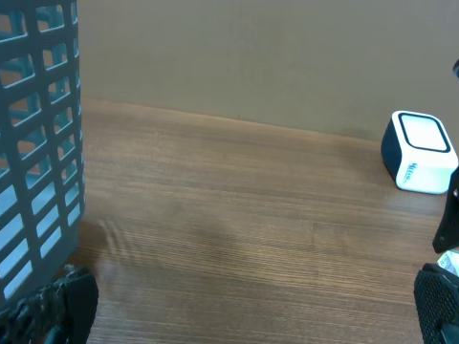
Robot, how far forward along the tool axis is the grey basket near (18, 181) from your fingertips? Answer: Approx. 9.5 centimeters
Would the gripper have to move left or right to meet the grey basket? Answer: Left
